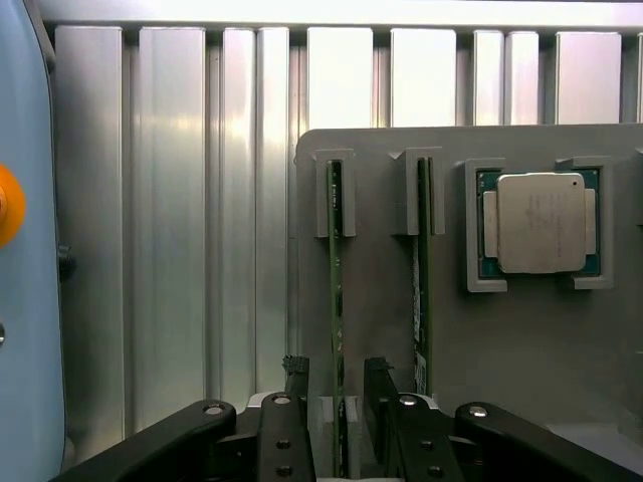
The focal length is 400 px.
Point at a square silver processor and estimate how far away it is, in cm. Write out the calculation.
Pixel: (541, 205)
Edge pixels: (539, 172), (543, 273)
Span in pixels = √((543 - 539)² + (273 - 172)²) = 101 px
Actual span ≈ 4.3 cm
Depth = focal length · actual span / span in pixels = 400 · 4.3 / 101 = 17.0 cm
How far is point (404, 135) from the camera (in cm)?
18.1
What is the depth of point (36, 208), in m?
0.149
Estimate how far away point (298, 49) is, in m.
0.189
